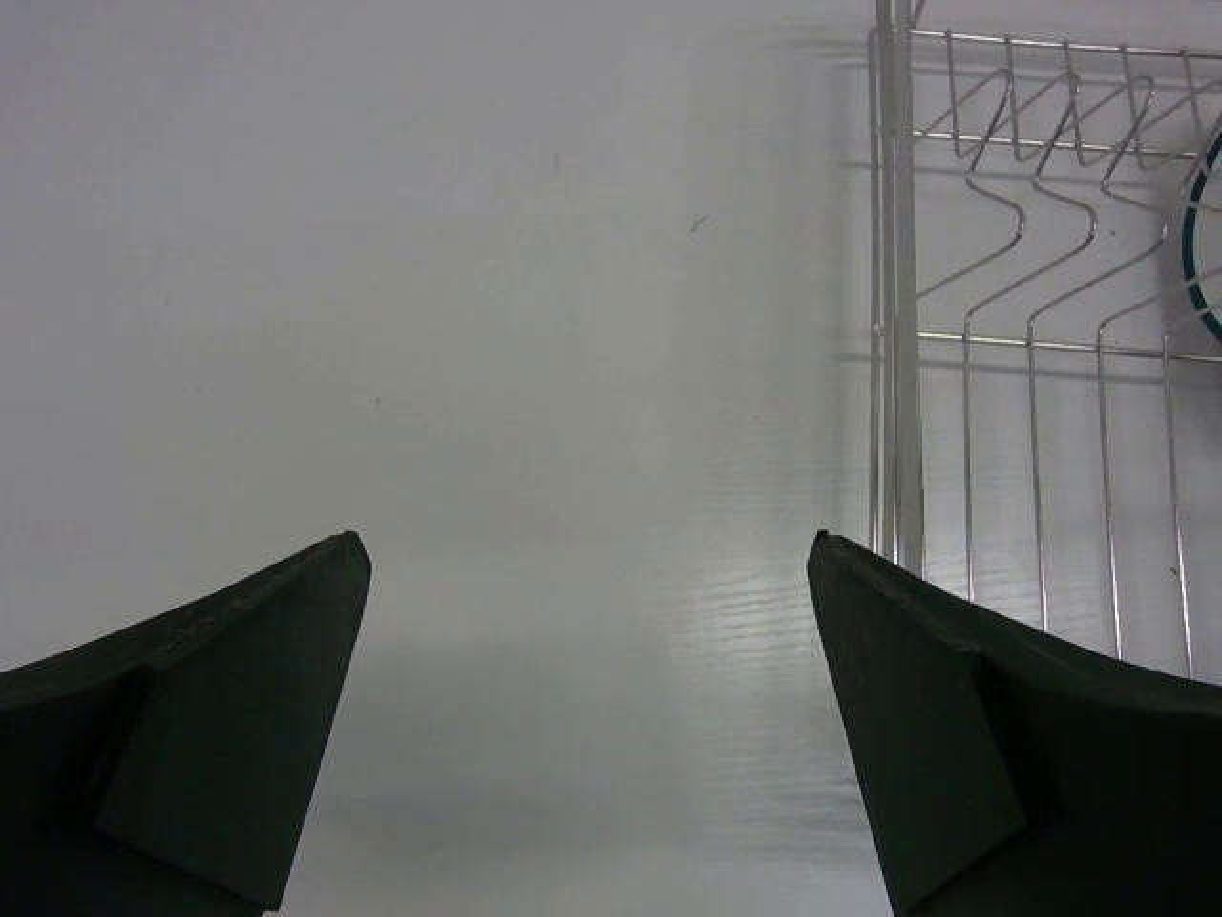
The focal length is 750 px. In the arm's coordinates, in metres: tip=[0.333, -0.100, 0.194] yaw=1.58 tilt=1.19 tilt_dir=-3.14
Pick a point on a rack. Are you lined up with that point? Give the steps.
Rack: pixel (1045, 362)
Going straight down, the gripper lands at: (597, 636)
Gap right in the image ~ 0.218 m
Gap up in the image ~ 0.126 m
Image right, in the arm's axes = (cos(yaw), sin(yaw)) = (cos(1.58), sin(1.58)) = (-0.009, 1.000)
Image up, in the arm's axes = (-sin(yaw), cos(yaw)) = (-1.000, -0.009)
Move = gap right * image right + gap up * image up = 0.218 * (-0.009, 1.000) + 0.126 * (-1.000, -0.009) = (-0.128, 0.217) m
Target = tip + move = (0.333, -0.100) + (-0.128, 0.217) = (0.205, 0.117) m
Length of the move = sqrt((-0.128)**2 + 0.217**2) = 0.252 m
Lined up (within 0.02 m)? 0.252 >= 0.02, so no
